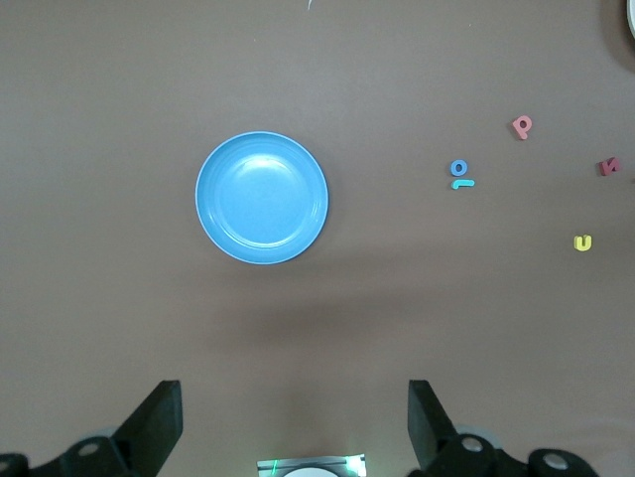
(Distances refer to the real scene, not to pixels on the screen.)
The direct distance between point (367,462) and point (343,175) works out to 51 cm.
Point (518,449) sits 68 cm from the camera.
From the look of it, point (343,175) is 59 cm from the camera.
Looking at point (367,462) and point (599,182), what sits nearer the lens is point (599,182).
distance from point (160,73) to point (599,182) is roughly 69 cm
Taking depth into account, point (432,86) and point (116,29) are 46 cm apart.
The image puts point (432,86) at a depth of 57 cm.
